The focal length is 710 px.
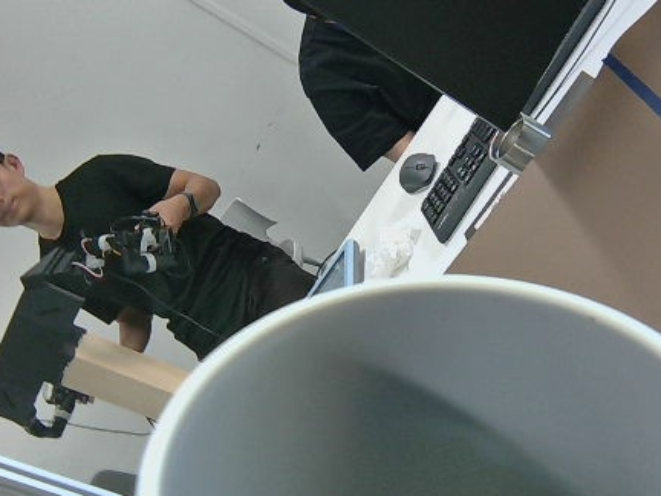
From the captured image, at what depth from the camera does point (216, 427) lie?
11.1 cm

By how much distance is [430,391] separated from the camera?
134mm

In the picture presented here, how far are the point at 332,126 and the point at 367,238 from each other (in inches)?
13.91

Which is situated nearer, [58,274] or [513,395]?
[513,395]

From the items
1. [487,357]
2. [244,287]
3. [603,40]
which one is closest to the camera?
[487,357]

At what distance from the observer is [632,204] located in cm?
51.8

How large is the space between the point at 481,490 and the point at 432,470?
0.011 m

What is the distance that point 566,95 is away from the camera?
76.3 centimetres

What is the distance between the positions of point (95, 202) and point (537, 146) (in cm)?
154.2

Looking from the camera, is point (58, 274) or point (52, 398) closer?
point (58, 274)

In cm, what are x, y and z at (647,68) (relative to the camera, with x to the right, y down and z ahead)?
(26.5, -15.1, 57.9)

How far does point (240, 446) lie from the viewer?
116 millimetres

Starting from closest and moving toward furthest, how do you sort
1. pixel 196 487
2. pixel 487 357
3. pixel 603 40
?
1. pixel 196 487
2. pixel 487 357
3. pixel 603 40

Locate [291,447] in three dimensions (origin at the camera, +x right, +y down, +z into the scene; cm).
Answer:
(-0.7, 3.5, 12.5)

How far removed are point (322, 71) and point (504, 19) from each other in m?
0.942

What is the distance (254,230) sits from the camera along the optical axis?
2157mm

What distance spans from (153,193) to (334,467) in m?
1.951

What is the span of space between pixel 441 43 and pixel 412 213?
1.905 feet

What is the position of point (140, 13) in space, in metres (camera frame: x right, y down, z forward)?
(-0.651, -0.806, 2.502)

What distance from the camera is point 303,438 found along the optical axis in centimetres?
12.7

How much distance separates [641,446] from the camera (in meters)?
0.113

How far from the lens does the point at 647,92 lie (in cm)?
56.4

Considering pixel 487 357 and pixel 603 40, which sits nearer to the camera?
pixel 487 357
